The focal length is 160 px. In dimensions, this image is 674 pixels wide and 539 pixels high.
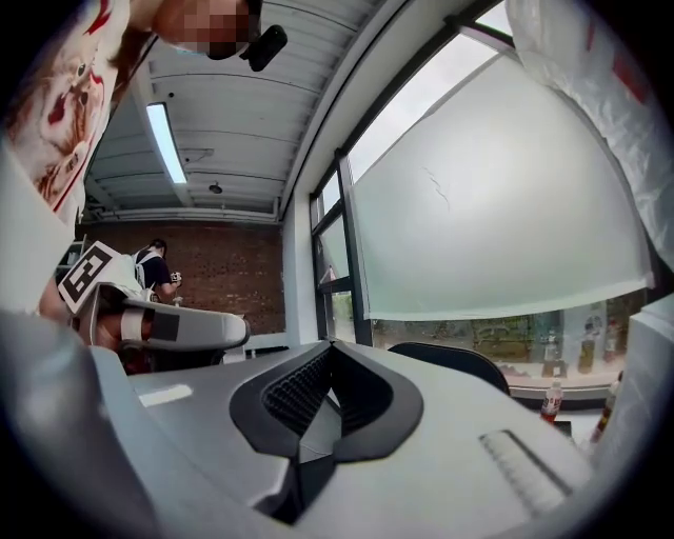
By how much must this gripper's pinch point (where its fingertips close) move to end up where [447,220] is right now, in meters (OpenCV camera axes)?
(0.592, -0.288, 0.582)

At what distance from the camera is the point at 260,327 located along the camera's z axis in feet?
8.537

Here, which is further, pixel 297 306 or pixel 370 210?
pixel 297 306

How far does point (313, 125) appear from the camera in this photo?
1307 millimetres

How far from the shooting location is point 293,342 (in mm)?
2211

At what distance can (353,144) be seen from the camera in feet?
4.638

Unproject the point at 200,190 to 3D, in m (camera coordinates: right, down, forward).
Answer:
(-2.208, -1.301, 2.092)

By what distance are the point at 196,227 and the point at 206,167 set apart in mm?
1191

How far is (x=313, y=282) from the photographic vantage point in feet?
6.793

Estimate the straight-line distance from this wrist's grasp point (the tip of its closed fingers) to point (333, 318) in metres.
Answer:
2.007

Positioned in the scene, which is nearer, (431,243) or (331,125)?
(431,243)

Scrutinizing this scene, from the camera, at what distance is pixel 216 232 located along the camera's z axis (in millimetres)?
2546

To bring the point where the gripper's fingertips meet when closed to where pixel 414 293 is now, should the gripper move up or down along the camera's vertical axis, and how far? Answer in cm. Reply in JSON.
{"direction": "down", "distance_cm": 10.4}

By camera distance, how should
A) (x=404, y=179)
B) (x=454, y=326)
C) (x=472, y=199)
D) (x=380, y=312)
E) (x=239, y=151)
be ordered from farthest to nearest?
(x=239, y=151), (x=380, y=312), (x=404, y=179), (x=454, y=326), (x=472, y=199)

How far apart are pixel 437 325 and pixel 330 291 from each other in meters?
1.164

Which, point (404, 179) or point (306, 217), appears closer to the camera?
point (404, 179)

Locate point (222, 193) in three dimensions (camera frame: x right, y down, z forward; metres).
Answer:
(-1.889, -1.284, 2.318)

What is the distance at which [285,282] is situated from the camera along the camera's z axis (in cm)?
266.8

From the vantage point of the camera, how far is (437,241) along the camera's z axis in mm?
742

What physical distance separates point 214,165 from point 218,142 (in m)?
0.434

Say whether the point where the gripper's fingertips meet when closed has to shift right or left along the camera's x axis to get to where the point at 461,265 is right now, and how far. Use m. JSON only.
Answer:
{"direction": "right", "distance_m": 0.619}

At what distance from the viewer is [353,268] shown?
4.203 feet

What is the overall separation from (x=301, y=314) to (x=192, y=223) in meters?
2.648

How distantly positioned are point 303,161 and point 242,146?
817mm

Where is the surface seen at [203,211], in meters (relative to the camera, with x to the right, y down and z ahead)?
(-2.203, -0.966, 2.242)

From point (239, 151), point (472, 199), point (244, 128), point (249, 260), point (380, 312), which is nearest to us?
point (472, 199)

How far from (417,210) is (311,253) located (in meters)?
1.529
